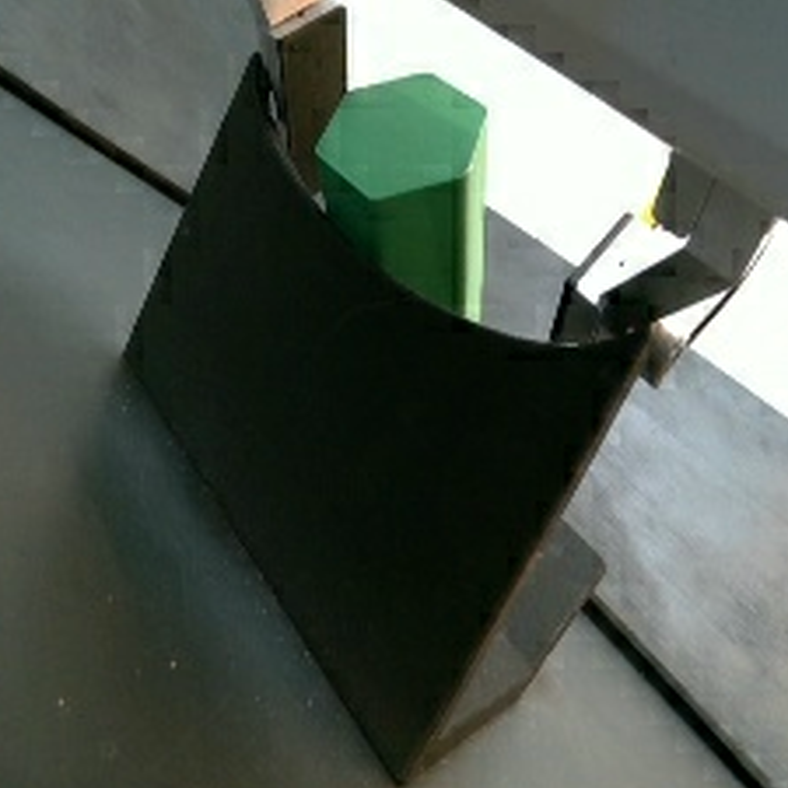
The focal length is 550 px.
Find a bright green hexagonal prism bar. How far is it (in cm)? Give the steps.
Pixel: (401, 162)
Edge pixels: (327, 197), (481, 197)
Span in the image = 481 − 327 = 154 px
Actual span ≈ 3.5 cm
Depth = focal length × actual span ÷ span in the image = 550 × 3.5 ÷ 154 = 12.5 cm
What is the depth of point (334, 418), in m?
0.118
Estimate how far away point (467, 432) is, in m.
0.103
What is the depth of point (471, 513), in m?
0.101
